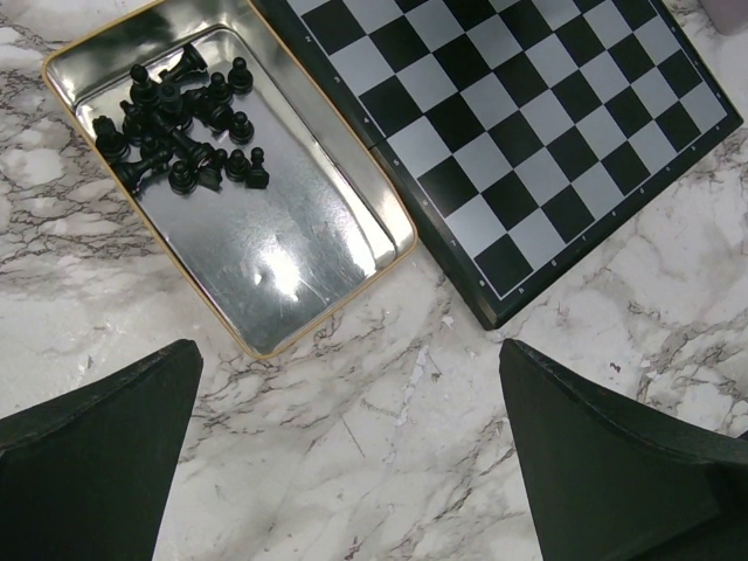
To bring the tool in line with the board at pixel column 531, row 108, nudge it right.
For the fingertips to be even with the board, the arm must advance 24.2 cm.
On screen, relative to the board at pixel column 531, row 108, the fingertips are lower.
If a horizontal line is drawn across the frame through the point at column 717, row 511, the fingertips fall above it.
